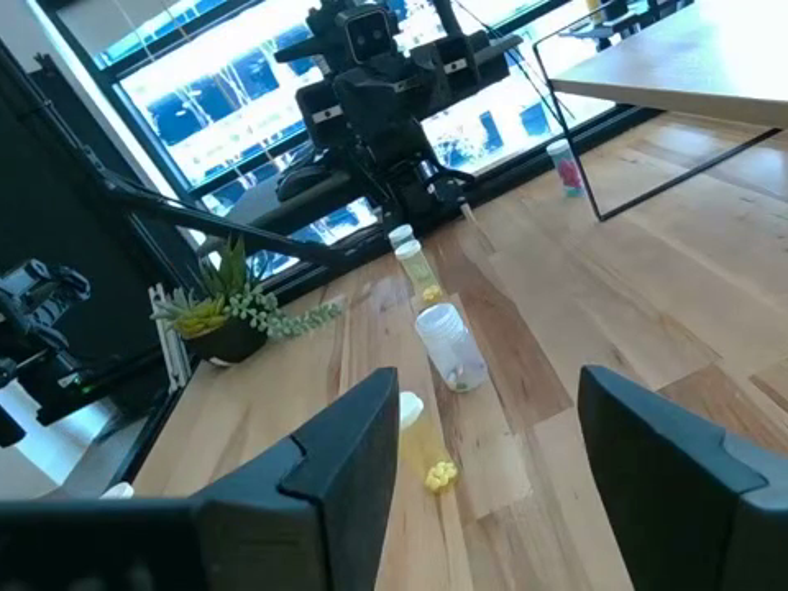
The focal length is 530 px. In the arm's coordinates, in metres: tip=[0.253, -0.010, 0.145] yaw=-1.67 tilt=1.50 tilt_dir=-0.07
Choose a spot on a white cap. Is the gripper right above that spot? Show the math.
White cap: at (412, 404)
Going straight down, the gripper lands: below the image
Offset right in the image ≈ -0.077 m
Offset up in the image ≈ 0.155 m
Image right, in the arm's axes = (cos(yaw), sin(yaw)) = (cos(-1.67), sin(-1.67)) = (-0.099, -0.995)
Image up, in the arm's axes = (-sin(yaw), cos(yaw)) = (0.995, -0.099)
Move = offset right × image right + offset up × image up = -0.077 × (-0.099, -0.995) + 0.155 × (0.995, -0.099) = (0.162, 0.061) m
Target = tip + move = (0.253, -0.010) + (0.162, 0.061) = (0.415, 0.051) m
Length of the move = √(0.162² + 0.061²) = 0.173 m
Lined up (within 0.02 m)? 0.173 ≥ 0.02, so no
